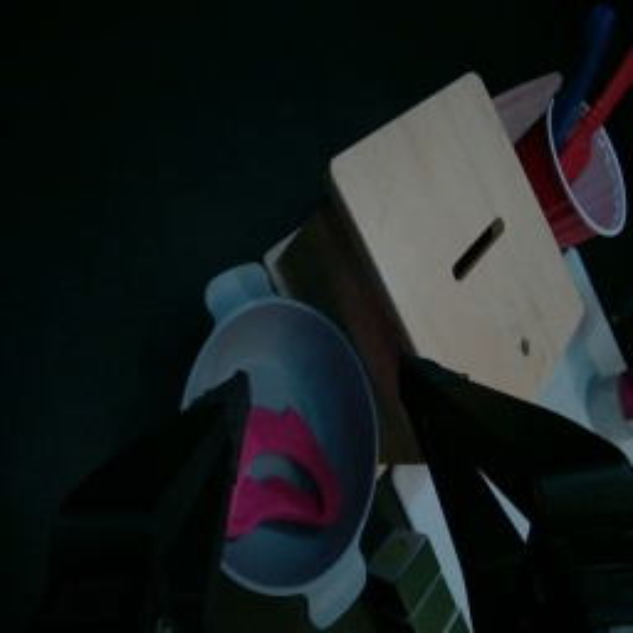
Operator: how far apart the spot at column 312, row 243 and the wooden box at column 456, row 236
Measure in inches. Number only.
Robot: 3.2
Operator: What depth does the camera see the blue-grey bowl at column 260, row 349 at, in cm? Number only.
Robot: 24.9
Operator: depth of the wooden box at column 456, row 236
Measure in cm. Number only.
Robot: 21.9
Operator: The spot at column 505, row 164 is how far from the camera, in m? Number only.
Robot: 0.254
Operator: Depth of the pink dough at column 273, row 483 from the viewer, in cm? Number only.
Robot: 23.9
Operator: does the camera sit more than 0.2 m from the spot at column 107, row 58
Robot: Yes
